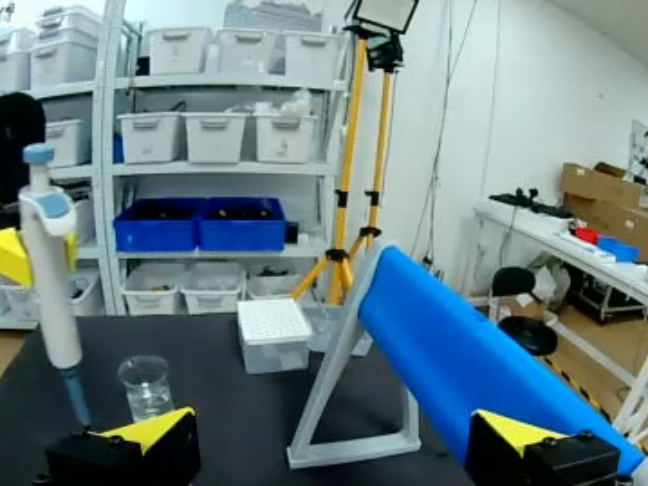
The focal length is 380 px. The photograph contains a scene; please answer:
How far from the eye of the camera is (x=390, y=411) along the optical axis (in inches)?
19.36

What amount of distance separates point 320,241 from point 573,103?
2.59m

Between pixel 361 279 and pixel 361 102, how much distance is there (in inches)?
84.27

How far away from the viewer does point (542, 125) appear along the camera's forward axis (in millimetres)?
2659

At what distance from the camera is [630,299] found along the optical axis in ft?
8.22

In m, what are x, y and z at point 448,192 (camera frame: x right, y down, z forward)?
(0.891, -0.376, 2.633)

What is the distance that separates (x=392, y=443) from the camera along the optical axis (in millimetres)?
414

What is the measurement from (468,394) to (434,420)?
1.32 inches

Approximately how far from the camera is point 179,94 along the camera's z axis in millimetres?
1968

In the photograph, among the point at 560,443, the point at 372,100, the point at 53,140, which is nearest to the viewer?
the point at 560,443

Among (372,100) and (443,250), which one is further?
(443,250)

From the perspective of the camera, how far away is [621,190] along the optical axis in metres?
2.67

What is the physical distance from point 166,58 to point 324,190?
3.958 feet

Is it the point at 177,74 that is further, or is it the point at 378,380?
the point at 177,74

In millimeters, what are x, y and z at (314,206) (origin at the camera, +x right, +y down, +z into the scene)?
(-58, -232, 2434)

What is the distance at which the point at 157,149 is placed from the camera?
1599mm

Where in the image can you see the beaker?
(147, 385)

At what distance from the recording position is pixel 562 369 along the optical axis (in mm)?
1897
